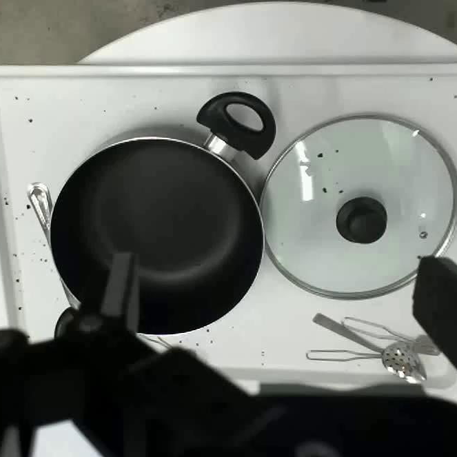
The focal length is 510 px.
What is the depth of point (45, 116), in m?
0.650
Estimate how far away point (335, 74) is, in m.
0.583
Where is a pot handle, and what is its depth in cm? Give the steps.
Pixel: (218, 119)
Edge pixels: (211, 99), (273, 142)
Size in the image = √((273 - 211)² + (142 - 99)²) = 75 px
True size ≈ 8.1 cm
Distance from the camera = focal length · true size / size in the image = 510 · 8.1 / 75 = 55.1 cm
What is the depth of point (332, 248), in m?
0.673
